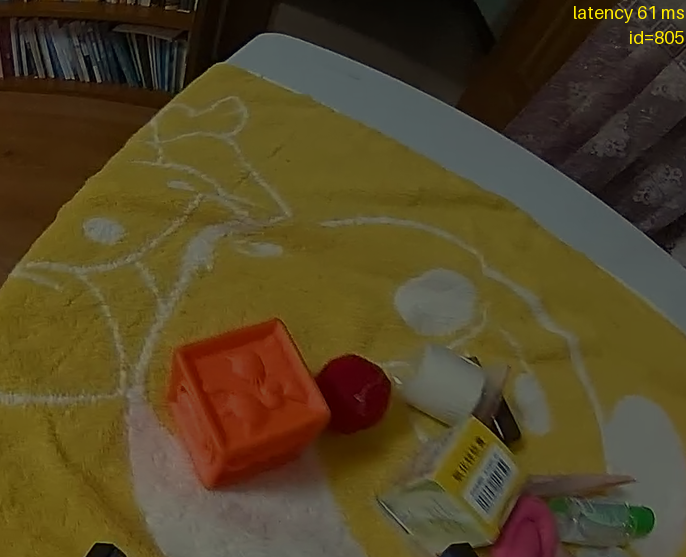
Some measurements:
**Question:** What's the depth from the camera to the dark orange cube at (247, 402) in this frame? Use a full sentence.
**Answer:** The depth of the dark orange cube at (247, 402) is 19.4 cm.

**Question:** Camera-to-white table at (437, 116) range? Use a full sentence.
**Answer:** The estimated depth of the white table at (437, 116) from the camera is 55.1 cm.

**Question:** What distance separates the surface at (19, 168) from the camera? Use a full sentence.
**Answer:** The surface at (19, 168) lies at roughly 113.1 cm from the camera.

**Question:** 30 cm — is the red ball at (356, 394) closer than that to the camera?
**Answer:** yes

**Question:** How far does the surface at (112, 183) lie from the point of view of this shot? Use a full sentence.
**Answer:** Measured from the camera, the surface at (112, 183) is 31.1 cm away.

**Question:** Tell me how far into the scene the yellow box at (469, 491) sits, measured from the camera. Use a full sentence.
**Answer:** The camera sees the yellow box at (469, 491) at a depth of 20.2 cm.

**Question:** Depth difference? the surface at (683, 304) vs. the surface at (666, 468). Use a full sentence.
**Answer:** The extra depth of the surface at (683, 304) over the surface at (666, 468) is 20.0 cm.

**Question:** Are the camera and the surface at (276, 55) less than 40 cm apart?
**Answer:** no

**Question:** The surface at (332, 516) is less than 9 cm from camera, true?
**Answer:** no

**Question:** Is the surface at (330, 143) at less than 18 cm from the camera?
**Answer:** no

